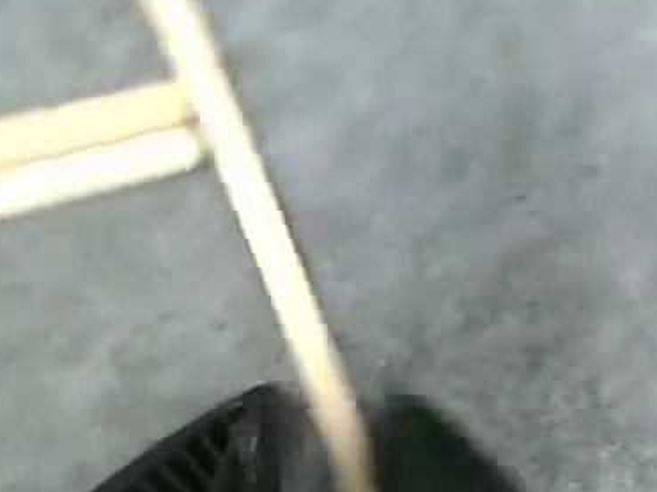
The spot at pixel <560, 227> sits 13.0 centimeters from the camera.
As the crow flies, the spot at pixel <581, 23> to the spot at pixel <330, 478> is 7.8 centimeters.
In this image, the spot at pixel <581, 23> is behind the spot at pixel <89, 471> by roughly 2.2 centimeters.
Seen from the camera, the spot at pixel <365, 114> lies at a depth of 11.3 centimeters.
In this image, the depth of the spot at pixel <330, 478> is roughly 11.8 centimeters.
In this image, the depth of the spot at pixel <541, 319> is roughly 13.1 centimeters.
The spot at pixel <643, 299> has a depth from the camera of 13.8 centimeters.
